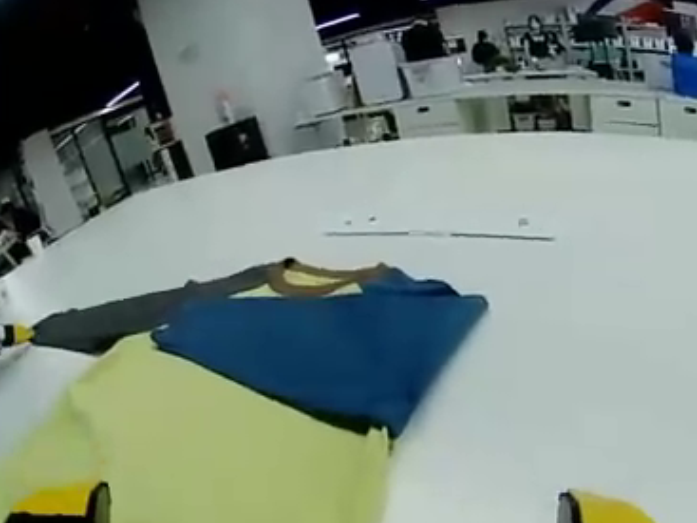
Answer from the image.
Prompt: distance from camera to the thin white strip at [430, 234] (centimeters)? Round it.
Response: Roughly 46 centimeters

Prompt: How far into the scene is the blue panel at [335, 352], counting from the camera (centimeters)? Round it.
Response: Roughly 29 centimeters

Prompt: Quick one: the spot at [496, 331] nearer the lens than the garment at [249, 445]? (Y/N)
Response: N

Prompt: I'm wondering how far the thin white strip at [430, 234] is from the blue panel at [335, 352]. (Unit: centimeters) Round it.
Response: Roughly 22 centimeters

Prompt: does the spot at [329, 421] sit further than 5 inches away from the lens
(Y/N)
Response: Y

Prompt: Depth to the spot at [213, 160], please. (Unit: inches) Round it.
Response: Roughly 109 inches

